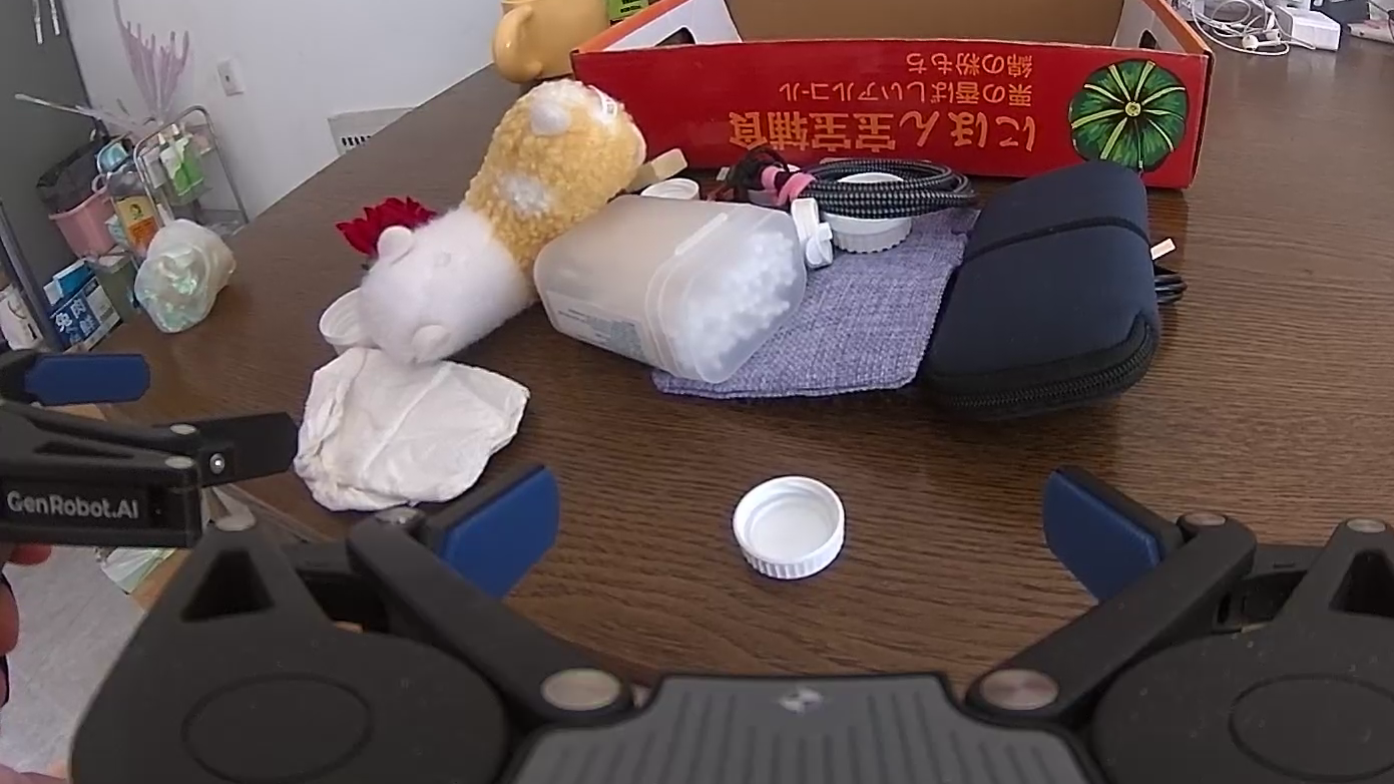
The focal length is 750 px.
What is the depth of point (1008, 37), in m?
0.522
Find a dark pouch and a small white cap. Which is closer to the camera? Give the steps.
Dark pouch: pixel (1051, 292), depth ~ 21.8 cm
Small white cap: pixel (787, 526), depth ~ 19.6 cm
Compare the depths: 19.6 < 21.8
Answer: small white cap
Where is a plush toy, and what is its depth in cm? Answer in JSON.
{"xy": [500, 233], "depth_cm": 27.5}
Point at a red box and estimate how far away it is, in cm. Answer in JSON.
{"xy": [892, 108], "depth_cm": 34.8}
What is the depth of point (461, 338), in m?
0.263
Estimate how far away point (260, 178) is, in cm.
144.3
